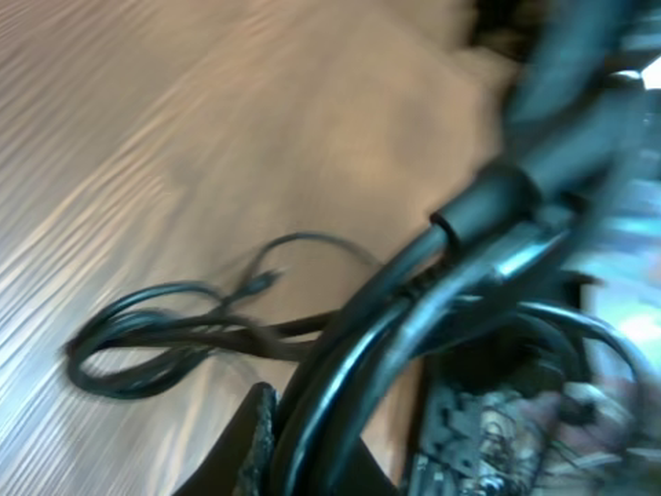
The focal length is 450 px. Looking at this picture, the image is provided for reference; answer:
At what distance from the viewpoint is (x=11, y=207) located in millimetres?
319

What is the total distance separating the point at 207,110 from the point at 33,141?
0.170 meters

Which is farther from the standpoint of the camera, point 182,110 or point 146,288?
point 182,110

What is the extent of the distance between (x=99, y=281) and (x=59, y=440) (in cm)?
11.4

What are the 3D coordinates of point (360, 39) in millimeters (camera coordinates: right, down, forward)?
(44, -314, 677)

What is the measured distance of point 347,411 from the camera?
0.243 ft

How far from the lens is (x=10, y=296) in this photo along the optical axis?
295mm

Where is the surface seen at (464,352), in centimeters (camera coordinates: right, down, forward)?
(12.5, 9.7, 42.8)

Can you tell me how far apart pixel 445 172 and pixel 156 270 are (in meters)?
0.434

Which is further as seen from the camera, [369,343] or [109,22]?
[109,22]

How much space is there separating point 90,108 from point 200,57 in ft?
0.490

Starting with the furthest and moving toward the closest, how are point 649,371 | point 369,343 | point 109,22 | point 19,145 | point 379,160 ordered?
point 379,160 → point 109,22 → point 19,145 → point 649,371 → point 369,343

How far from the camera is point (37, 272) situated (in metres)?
0.311

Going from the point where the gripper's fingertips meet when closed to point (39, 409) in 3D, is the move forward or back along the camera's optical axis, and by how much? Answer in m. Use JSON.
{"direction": "forward", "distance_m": 0.184}

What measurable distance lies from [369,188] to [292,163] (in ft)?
0.343

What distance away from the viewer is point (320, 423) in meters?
0.075

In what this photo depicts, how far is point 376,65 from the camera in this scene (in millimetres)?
668

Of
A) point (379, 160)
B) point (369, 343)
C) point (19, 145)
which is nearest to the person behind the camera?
point (369, 343)

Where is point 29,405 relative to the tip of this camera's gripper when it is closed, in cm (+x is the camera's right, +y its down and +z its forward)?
(-18.9, 6.9, 18.2)

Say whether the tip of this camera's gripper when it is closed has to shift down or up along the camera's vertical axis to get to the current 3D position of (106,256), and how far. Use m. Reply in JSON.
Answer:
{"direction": "up", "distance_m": 0.027}

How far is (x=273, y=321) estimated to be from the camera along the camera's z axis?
401 mm

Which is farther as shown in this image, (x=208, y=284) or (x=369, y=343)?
(x=208, y=284)

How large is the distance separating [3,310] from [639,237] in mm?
1080

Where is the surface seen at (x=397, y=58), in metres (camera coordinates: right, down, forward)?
(0.103, -0.296, 0.708)

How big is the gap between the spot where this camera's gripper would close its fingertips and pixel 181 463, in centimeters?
26.8

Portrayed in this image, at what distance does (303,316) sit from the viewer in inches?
16.50

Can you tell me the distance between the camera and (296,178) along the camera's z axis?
48.8cm
